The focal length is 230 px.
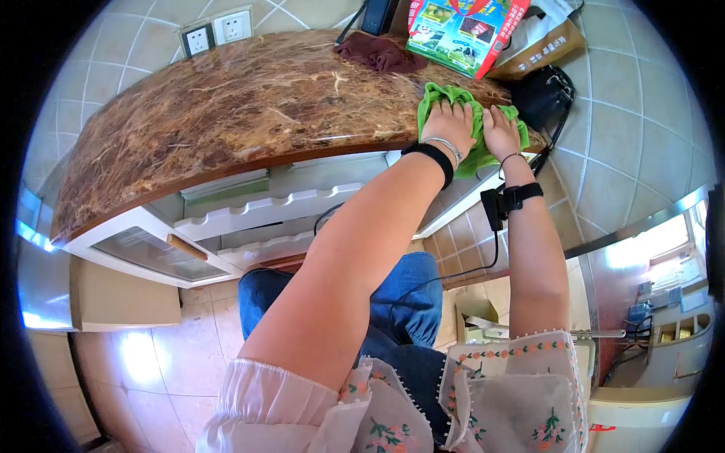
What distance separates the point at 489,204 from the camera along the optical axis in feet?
1.138

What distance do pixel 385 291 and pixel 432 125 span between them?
43.7 centimetres

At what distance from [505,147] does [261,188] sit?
486 millimetres

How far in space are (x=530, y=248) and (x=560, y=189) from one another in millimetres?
388

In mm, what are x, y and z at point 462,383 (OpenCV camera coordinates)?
(101, 153, 206)

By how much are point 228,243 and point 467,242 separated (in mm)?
904

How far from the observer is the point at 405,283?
62.0cm

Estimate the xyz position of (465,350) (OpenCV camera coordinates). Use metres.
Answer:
(0.123, 0.140, 0.262)

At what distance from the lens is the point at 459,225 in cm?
94.1

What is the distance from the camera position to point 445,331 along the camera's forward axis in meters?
1.121

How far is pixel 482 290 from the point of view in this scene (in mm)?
1271

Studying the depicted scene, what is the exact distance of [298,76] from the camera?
0.301 meters

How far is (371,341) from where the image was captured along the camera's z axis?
450 mm

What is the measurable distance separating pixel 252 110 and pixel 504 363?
47.5cm

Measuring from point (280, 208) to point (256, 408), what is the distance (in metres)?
0.381

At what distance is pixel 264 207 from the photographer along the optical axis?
16.30 inches

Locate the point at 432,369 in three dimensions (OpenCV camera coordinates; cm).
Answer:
(8.2, 16.5, 26.5)

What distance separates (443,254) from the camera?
1102mm
